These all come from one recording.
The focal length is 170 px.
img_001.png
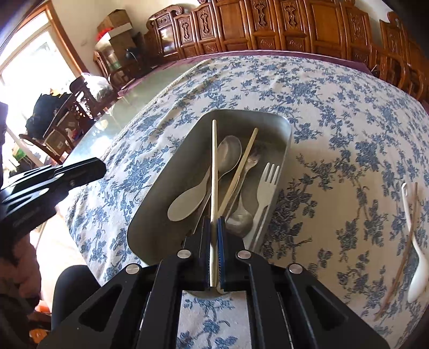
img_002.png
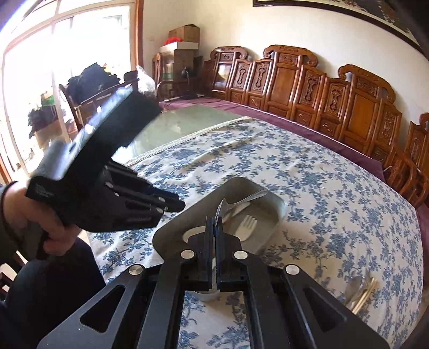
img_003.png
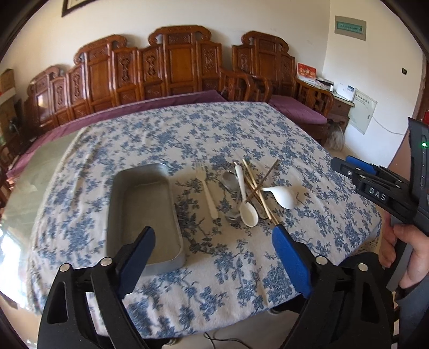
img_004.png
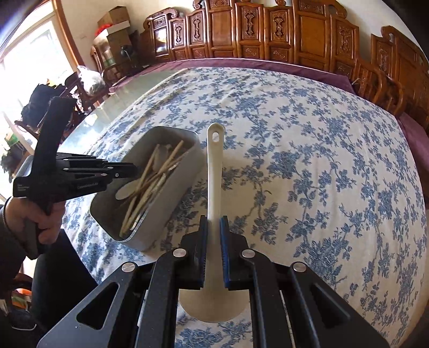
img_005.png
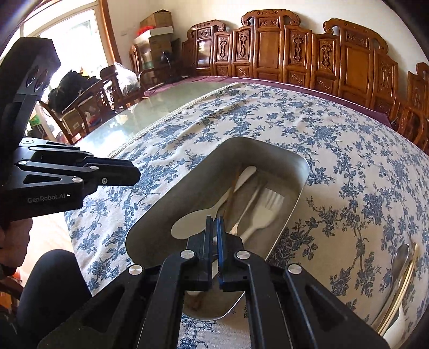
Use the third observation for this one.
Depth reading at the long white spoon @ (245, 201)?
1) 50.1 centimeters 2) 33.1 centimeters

2) 33.1 centimeters

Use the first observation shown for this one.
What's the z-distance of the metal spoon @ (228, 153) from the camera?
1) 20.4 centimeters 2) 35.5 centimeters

1) 20.4 centimeters

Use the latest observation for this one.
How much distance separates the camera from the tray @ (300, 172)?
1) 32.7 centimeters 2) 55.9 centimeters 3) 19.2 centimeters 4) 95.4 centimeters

3) 19.2 centimeters

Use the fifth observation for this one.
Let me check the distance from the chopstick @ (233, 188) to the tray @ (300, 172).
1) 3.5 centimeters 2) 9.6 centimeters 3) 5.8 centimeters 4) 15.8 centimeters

2) 9.6 centimeters

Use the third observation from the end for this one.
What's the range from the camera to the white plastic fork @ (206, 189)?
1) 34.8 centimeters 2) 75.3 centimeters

1) 34.8 centimeters

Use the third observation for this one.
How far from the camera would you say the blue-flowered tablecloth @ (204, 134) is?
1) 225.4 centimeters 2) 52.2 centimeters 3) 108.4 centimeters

2) 52.2 centimeters

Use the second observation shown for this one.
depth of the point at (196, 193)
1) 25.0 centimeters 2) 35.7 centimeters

2) 35.7 centimeters

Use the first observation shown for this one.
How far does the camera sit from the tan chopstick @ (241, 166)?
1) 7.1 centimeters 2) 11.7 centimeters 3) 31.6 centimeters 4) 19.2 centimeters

4) 19.2 centimeters

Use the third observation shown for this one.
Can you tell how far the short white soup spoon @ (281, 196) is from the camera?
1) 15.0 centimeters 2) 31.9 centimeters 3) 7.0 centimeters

2) 31.9 centimeters

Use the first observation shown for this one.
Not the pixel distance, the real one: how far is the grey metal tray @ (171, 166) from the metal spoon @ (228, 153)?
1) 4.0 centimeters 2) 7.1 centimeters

2) 7.1 centimeters

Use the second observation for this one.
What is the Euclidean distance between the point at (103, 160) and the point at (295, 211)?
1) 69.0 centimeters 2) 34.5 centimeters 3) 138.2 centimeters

2) 34.5 centimeters

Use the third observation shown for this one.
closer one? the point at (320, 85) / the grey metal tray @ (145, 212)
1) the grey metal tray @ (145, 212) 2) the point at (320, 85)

1) the grey metal tray @ (145, 212)

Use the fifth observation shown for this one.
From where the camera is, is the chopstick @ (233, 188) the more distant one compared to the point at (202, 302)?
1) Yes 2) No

1) Yes

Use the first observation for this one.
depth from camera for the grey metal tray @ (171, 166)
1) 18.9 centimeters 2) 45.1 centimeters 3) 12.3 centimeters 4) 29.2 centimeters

1) 18.9 centimeters

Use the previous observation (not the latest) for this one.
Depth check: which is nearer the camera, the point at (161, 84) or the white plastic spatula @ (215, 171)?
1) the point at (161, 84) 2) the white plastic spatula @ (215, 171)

2) the white plastic spatula @ (215, 171)

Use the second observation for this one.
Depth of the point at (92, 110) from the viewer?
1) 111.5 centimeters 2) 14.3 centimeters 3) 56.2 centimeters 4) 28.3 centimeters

1) 111.5 centimeters

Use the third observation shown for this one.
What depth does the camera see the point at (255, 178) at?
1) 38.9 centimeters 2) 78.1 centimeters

1) 38.9 centimeters

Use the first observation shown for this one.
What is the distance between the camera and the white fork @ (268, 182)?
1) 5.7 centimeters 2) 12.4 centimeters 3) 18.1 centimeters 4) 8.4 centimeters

3) 18.1 centimeters

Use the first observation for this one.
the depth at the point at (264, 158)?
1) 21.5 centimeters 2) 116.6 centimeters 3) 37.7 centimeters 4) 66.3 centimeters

1) 21.5 centimeters

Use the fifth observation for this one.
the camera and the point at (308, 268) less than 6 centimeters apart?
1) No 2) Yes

1) No

